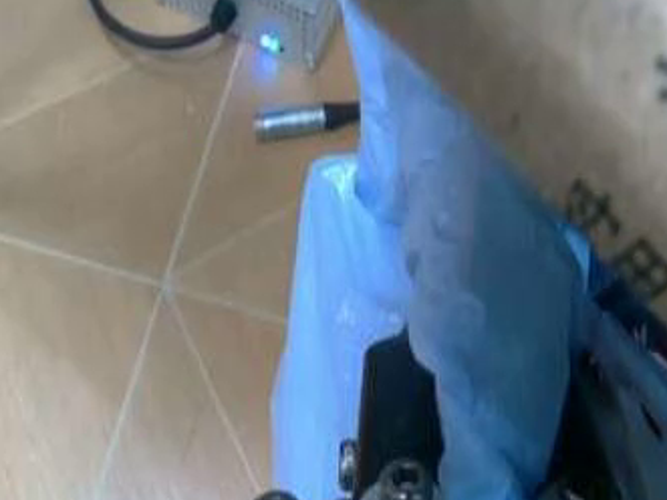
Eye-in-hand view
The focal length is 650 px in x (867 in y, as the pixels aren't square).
Which has the larger depth value, the point at (73,436) or the point at (226,134)? Answer in JSON.
Answer:
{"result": "point at (226,134)"}
Going by depth from the camera, is the point at (152,355) the nearer one relative to the point at (516,388)? Answer in JSON.
Answer:
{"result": false}
How much distance separates the camera from the point at (51,498) in cm? Answer in JSON.
Answer:
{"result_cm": 37.8}
Work out how far the point at (152,291) is from the camera's viewpoint. Report lengths in cm. Answer in JSON.
Answer:
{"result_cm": 43.4}
The point at (121,315) is how far from the camera in cm? Answer in JSON.
Answer:
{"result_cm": 42.6}
